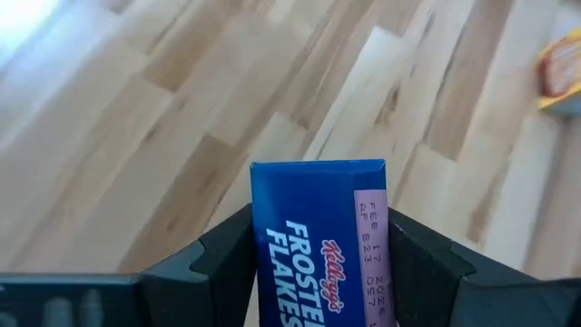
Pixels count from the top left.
What's the distance to the blue cereal box at (320, 238) from the camera position? Use centimetres. Reply in plain English. -> The distance from the camera to the blue cereal box at (320, 238) is 8.0 centimeters.
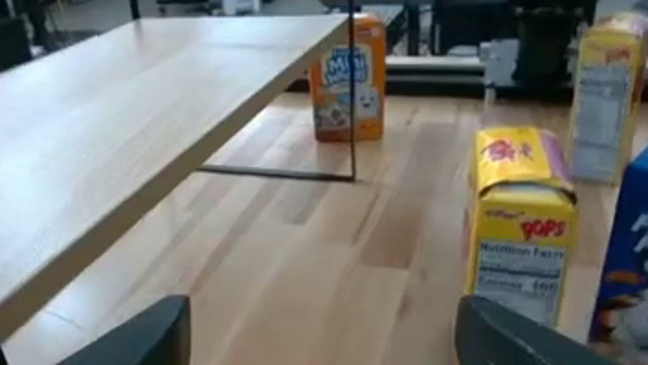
What's the distance to pixel (489, 92) from the camera position? Use centimetres. Reply in plain English. -> The distance from the camera to pixel (489, 92) is 71.8 centimeters.
